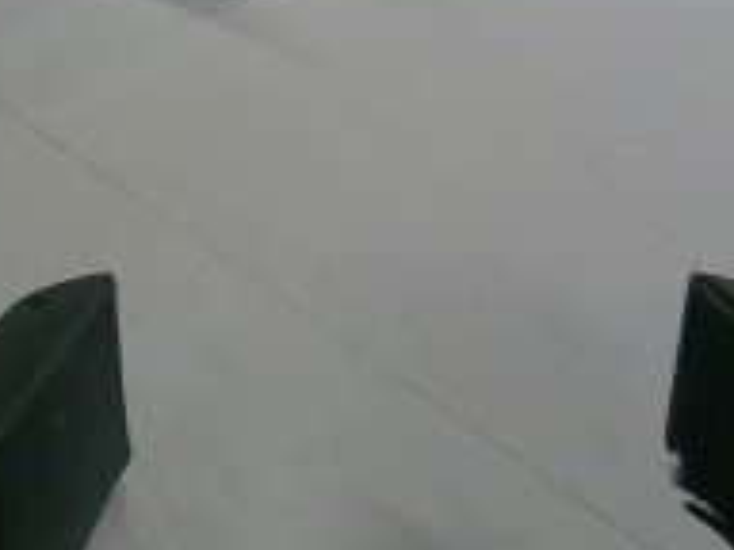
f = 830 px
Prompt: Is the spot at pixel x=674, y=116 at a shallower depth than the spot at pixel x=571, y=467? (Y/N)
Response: N

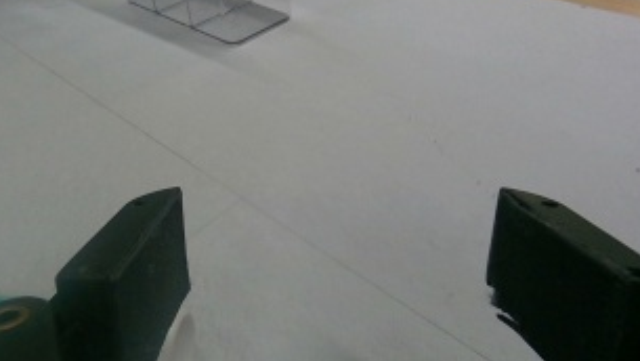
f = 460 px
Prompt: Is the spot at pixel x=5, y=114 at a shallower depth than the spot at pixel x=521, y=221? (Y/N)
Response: N

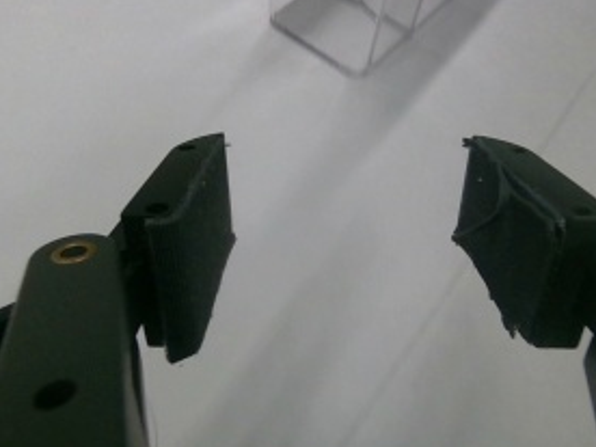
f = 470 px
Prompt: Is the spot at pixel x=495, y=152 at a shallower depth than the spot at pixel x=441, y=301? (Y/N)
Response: Y

